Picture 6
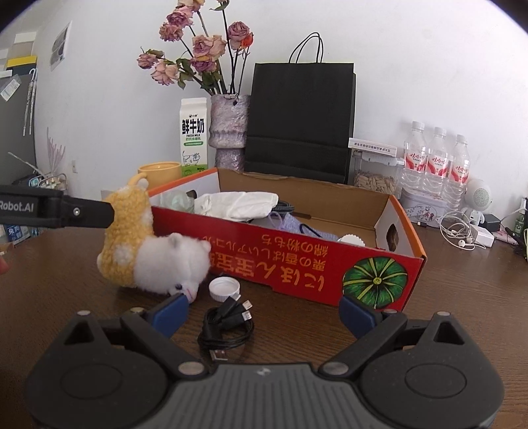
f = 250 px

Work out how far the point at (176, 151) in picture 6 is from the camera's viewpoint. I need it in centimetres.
About 82.3 centimetres from the camera.
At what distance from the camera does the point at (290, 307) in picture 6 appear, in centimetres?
It's 22.6 centimetres away.
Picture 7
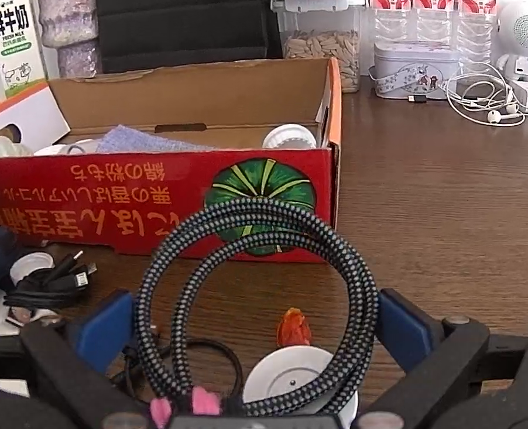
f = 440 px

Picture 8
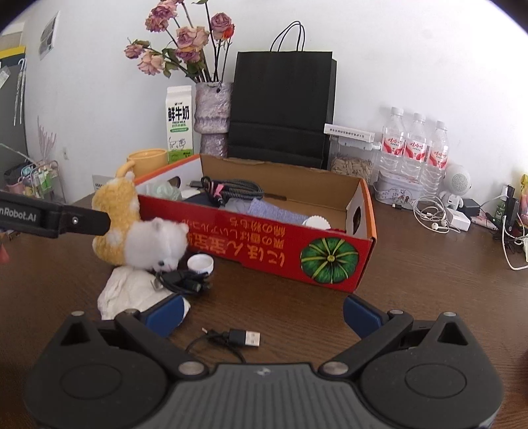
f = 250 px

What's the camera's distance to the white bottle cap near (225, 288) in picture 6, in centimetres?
I'd estimate 23.3 centimetres.
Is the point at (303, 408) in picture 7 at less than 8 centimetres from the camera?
No
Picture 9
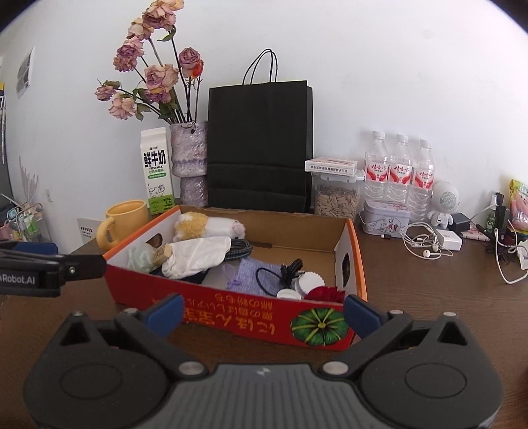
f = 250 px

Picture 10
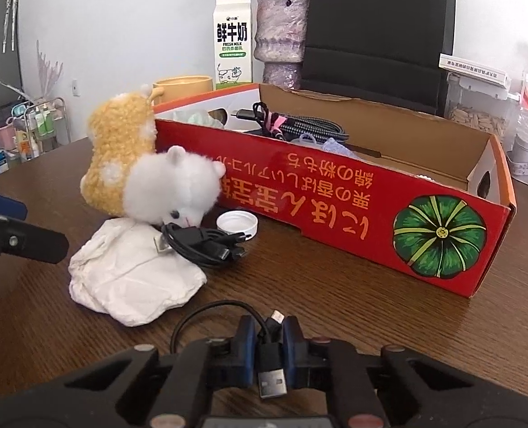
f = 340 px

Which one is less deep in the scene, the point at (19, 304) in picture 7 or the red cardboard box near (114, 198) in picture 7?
That's the point at (19, 304) in picture 7.
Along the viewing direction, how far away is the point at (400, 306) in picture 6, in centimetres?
Estimated at 20.2 centimetres.
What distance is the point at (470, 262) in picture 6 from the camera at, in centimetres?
It's roughly 31.8 centimetres from the lens.
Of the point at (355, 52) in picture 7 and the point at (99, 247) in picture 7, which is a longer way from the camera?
I think the point at (355, 52) in picture 7.
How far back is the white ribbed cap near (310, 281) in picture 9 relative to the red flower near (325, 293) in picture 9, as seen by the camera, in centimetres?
4.3 centimetres.
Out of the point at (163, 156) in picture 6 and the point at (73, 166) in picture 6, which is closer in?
Looks like the point at (163, 156) in picture 6.
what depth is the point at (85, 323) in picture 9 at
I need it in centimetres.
Close to 6.5 centimetres.
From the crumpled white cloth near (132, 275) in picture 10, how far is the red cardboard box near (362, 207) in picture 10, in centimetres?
It comes to 15.0 centimetres.
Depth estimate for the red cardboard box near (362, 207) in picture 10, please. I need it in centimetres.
Somewhere near 20.9 centimetres.
